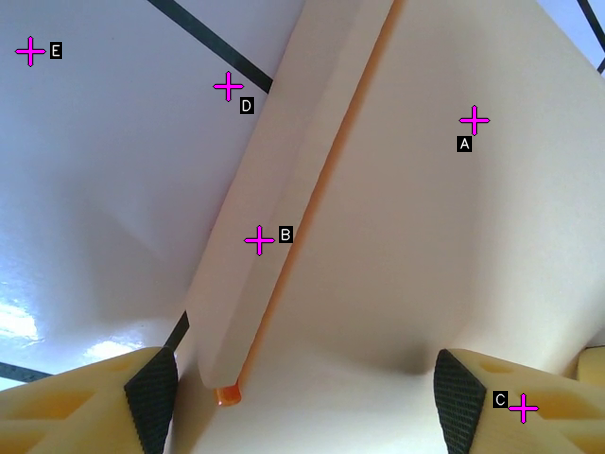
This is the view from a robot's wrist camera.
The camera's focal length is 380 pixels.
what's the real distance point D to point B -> About 49 mm, straight-line.
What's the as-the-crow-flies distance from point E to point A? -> Close to 102 mm.
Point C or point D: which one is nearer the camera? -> Point C is closer.
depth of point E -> Approximately 81 mm.
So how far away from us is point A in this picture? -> Estimated at 90 mm.
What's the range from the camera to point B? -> Around 74 mm.
